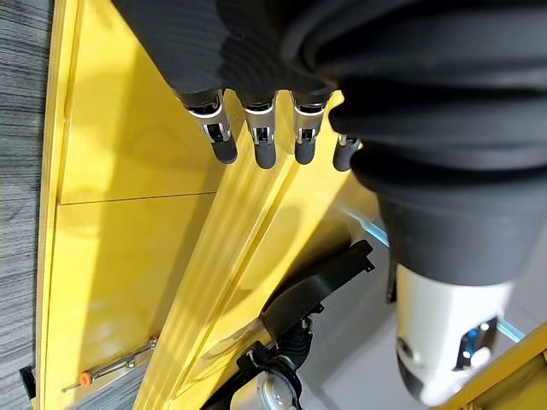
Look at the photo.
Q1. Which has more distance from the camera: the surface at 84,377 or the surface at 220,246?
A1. The surface at 84,377

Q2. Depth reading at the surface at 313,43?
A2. 5.5 centimeters

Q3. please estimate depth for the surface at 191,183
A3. 59.8 centimeters

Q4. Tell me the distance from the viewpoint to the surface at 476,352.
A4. 6.9 centimeters

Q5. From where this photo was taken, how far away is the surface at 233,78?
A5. 8.2 centimeters

